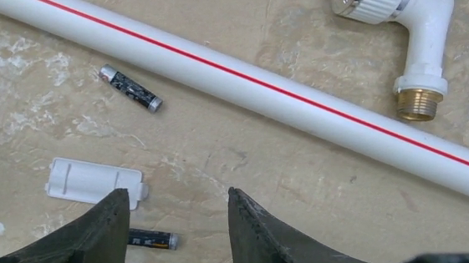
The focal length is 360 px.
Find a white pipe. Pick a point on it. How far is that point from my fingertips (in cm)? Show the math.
Where the fingertips would meet: at (179, 198), depth ≈ 14.8 cm
White pipe: at (183, 61), depth ≈ 20.4 cm
Forward = object depth − fingertip depth = 20.4 − 14.8 = 5.6 cm
Right of the fingertips ≈ 0.2 cm
Down from the fingertips ≈ -6.7 cm
Distance = √(forward² + right² + down²) = √(5.6² + 0.2² + (-6.7)²) = 8.7 cm
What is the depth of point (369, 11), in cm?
21.0
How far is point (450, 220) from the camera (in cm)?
21.8
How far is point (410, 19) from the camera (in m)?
0.215
